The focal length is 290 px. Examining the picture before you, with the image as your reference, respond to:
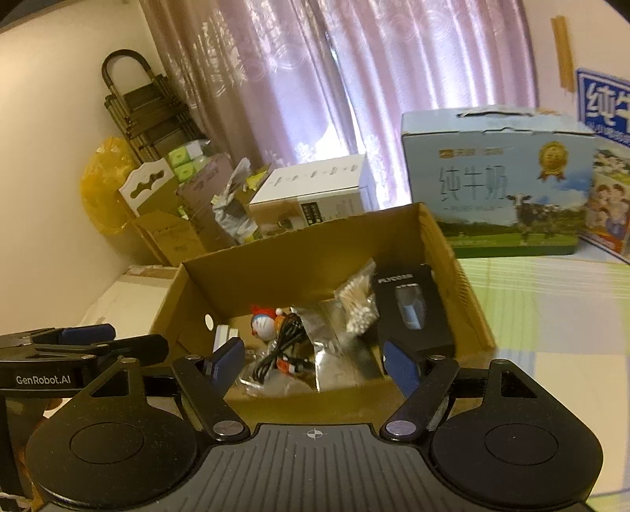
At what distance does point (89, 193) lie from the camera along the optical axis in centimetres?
107.1

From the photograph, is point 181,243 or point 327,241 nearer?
point 327,241

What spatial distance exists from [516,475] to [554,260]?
450 millimetres

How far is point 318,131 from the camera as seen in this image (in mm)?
1338

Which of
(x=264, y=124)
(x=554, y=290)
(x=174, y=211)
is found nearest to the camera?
(x=554, y=290)

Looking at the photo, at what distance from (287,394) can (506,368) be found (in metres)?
0.155

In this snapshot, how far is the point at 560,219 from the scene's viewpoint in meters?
0.304

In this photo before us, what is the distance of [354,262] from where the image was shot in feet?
1.249

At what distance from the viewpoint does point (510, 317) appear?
1.017 feet

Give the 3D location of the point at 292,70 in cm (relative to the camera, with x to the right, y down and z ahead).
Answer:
(-10.6, -94.2, 114.5)

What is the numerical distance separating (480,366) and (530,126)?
0.298 metres

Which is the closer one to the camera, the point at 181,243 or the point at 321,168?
the point at 321,168

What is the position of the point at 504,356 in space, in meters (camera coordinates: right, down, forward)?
(0.218, 0.098, 0.278)

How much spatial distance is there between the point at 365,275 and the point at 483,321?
194mm

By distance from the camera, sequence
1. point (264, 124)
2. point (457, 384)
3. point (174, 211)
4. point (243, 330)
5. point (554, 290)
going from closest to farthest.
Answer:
point (457, 384)
point (554, 290)
point (243, 330)
point (174, 211)
point (264, 124)

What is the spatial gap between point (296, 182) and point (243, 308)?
21.7cm

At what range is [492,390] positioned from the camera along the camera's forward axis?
0.213 feet

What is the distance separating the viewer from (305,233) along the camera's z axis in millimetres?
357

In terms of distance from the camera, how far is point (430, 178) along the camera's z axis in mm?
340

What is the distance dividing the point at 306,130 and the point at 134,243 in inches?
44.36

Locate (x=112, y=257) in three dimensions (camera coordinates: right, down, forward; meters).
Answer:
(-1.117, -0.077, 1.334)

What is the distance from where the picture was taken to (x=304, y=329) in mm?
349

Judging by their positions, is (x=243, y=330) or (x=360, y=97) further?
(x=360, y=97)
